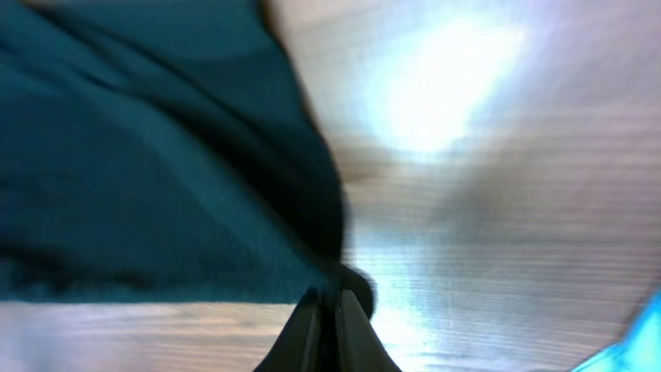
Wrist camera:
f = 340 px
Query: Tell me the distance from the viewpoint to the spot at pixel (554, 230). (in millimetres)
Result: 214 mm, roughly.
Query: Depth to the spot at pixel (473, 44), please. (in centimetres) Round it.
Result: Its depth is about 21 cm.
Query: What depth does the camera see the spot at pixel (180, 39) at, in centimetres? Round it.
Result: Depth: 27 cm.
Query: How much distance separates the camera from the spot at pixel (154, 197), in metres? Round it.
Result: 0.31 m.
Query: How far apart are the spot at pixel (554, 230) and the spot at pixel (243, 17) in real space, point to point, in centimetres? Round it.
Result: roughly 27 cm
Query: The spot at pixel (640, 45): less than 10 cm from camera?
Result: No.
